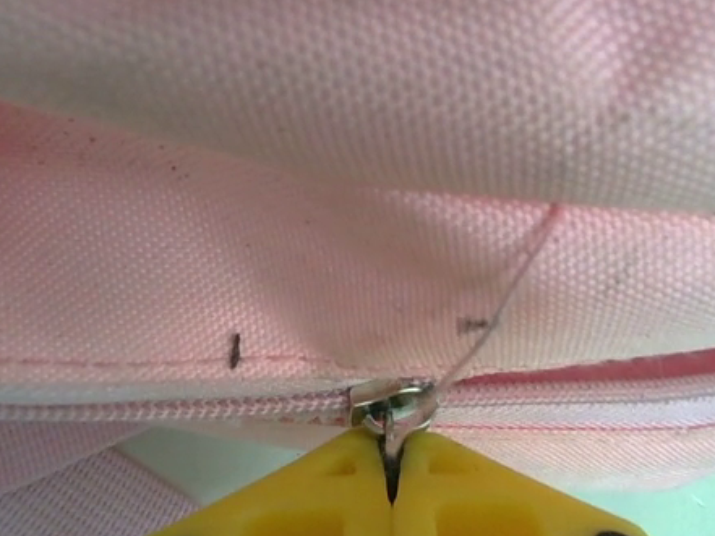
Along the camera's viewing axis, the bag at (x=385, y=106) is 6.4 cm out.
From the lens, point (x=685, y=263) is about 7.8 cm away.
The actual distance between point (x=532, y=177) and the bag at (x=385, y=106) is close to 1.8 cm.
The camera is separated from point (x=590, y=174) by 6.7 cm.
From the viewpoint of this photo, point (x=694, y=337) is 8.6 cm away.
Of point (x=302, y=151) and point (x=548, y=400), the one sitting further away is point (x=548, y=400).
Point (x=685, y=263) lies at a distance from point (x=694, y=337) of about 1.4 cm.
Relative to the camera, point (x=256, y=28) sits at a depth of 6.3 cm.
